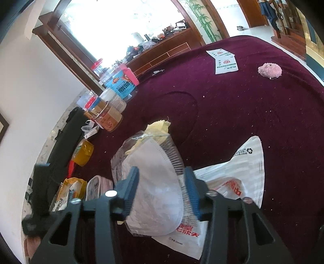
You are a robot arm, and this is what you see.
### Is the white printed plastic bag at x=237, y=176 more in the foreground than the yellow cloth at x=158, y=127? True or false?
true

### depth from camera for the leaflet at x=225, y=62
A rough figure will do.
291 mm

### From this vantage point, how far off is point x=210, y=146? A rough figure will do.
180 mm

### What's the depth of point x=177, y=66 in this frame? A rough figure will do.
455 mm

